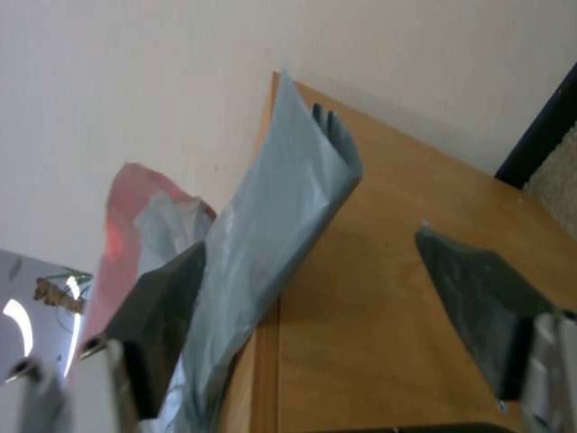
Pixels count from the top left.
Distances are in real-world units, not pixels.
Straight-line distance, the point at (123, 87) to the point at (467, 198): 0.47m.
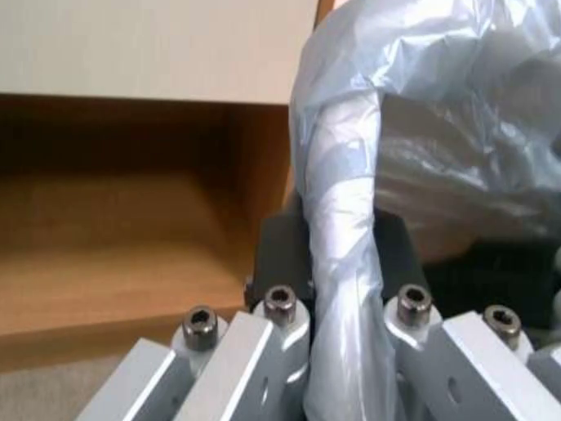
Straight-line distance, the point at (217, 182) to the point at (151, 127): 0.14m.
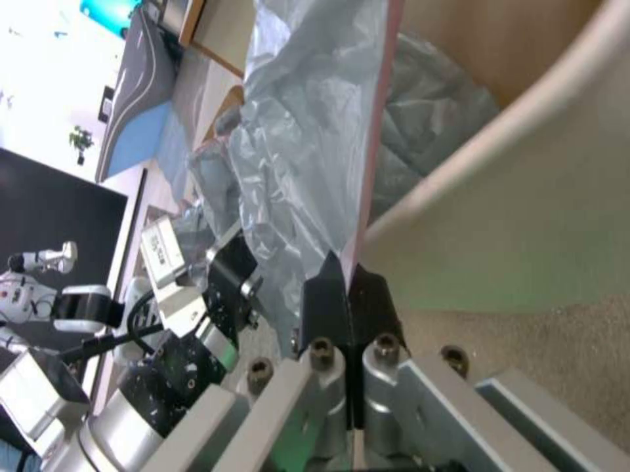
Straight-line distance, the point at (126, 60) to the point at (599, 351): 5.81m.
